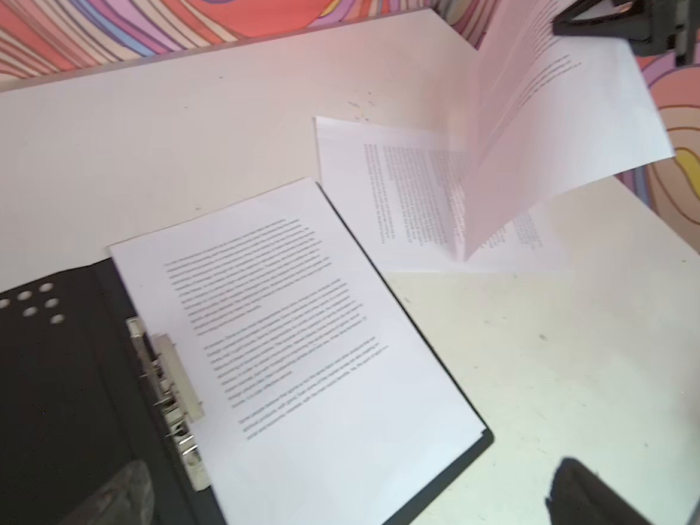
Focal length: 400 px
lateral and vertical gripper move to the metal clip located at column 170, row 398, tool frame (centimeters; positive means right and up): (-13.3, -14.0)
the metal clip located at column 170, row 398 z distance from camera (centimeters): 30.9
